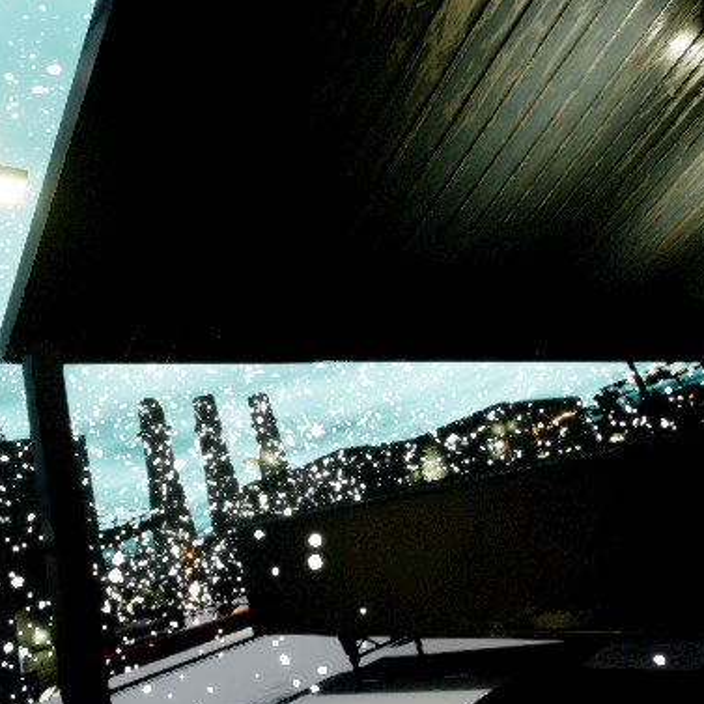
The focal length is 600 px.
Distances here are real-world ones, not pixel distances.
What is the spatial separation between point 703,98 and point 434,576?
9021mm

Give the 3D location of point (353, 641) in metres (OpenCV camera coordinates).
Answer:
(-0.05, 6.45, 13.53)

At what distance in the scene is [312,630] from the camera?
559 inches

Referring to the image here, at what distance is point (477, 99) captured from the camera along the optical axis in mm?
5852

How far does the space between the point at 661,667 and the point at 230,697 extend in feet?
39.6

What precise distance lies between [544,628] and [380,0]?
32.2ft

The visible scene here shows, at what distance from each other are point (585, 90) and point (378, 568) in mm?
9870

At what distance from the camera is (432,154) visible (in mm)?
6041

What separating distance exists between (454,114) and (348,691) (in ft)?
41.5

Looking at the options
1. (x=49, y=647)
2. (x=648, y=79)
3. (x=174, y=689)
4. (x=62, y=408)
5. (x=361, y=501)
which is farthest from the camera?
(x=49, y=647)

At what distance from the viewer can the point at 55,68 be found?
7.92 metres

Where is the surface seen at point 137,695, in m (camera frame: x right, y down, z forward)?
(-8.61, 13.57, 23.16)

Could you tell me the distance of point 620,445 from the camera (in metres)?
9.67

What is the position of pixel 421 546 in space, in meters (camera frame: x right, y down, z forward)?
(1.29, 3.85, 12.14)

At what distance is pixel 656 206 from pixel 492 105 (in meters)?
4.99

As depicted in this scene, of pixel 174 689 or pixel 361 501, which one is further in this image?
pixel 174 689

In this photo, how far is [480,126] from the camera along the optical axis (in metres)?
6.15

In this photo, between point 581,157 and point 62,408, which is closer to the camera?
point 62,408

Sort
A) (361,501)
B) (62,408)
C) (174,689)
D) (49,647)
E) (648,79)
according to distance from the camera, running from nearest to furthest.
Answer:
(62,408), (648,79), (361,501), (174,689), (49,647)

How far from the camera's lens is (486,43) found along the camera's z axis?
541 centimetres

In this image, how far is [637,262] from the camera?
11.0 meters

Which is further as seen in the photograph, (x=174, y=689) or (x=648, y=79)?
(x=174, y=689)

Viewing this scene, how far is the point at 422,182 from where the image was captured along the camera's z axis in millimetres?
6266
